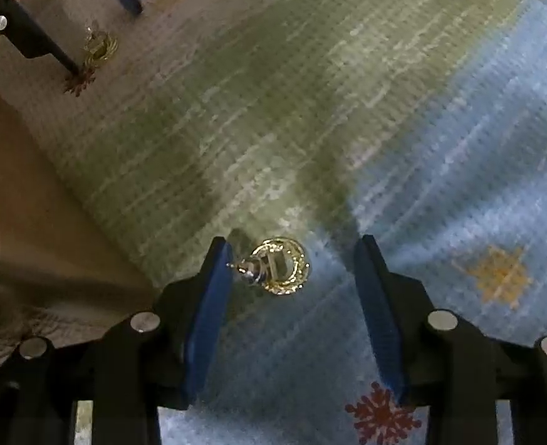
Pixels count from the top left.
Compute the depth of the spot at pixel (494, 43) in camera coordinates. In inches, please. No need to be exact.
5 inches
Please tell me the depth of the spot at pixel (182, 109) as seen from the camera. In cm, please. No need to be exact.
14 centimetres
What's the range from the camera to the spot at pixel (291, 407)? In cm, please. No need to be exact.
11 centimetres
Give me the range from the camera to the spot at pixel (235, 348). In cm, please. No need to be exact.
11 centimetres
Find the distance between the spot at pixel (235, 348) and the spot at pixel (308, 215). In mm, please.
49 millimetres
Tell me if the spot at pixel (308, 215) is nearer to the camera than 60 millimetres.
no
